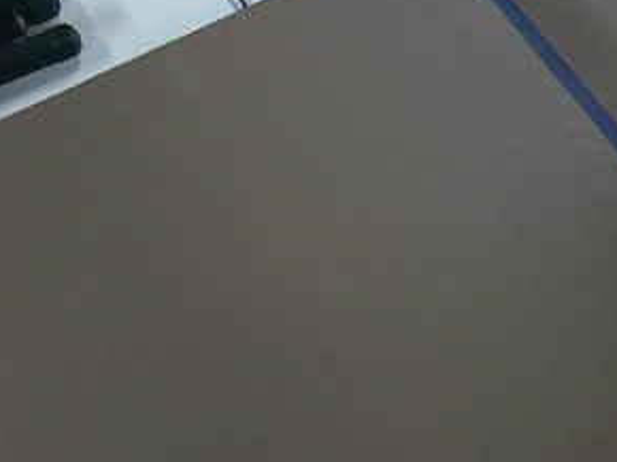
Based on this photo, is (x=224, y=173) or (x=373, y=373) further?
(x=224, y=173)

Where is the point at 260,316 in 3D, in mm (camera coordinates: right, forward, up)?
(-24, 500, -43)

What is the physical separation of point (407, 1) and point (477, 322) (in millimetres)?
205

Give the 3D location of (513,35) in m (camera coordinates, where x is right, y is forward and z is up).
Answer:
(0.118, 0.567, 0.112)

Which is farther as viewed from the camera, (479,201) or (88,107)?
(88,107)

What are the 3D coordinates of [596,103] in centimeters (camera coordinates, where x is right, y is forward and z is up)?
(15.9, 54.3, 7.0)

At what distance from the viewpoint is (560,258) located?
50.2 cm

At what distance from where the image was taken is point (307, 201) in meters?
0.528

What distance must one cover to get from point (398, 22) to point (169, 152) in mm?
154

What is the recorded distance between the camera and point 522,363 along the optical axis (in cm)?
47.9

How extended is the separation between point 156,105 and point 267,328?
151mm

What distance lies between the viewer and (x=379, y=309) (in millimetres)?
497

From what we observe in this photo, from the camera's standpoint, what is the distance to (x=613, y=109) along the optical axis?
54.1 cm

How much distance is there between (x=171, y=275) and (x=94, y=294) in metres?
0.040

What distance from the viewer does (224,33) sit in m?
0.583

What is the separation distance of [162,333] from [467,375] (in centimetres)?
15.3

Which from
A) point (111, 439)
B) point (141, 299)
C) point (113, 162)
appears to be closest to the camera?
point (111, 439)

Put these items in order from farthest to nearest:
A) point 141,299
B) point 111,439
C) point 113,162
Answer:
1. point 113,162
2. point 141,299
3. point 111,439

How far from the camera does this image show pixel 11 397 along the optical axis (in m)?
0.490

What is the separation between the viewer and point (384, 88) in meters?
0.557

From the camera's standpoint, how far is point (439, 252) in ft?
1.669

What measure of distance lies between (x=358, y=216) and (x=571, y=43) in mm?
163

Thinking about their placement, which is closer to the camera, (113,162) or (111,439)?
(111,439)
